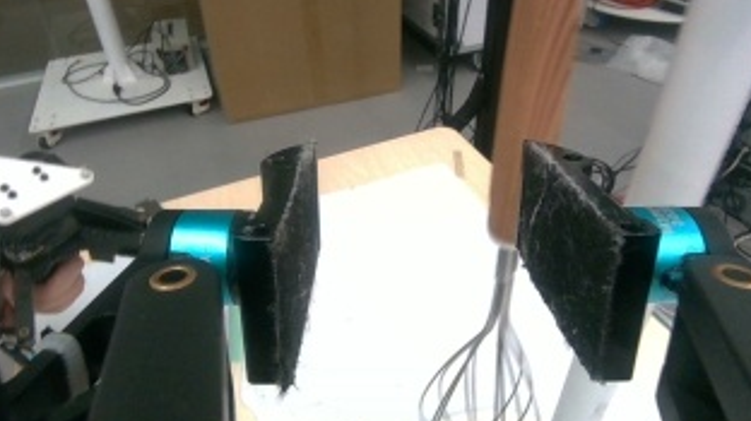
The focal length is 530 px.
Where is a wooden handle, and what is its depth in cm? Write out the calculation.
Position in the image: (547, 3)
Edge pixels: (507, 56), (571, 65)
Size in pixels = √((571 − 507)² + (65 − 56)²) = 65 px
Real size ≈ 1.6 cm
Depth = focal length × real size ÷ size in pixels = 530 × 1.6 ÷ 65 = 13.0 cm
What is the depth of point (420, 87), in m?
2.202
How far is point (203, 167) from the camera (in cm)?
179.5
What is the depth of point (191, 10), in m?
2.416
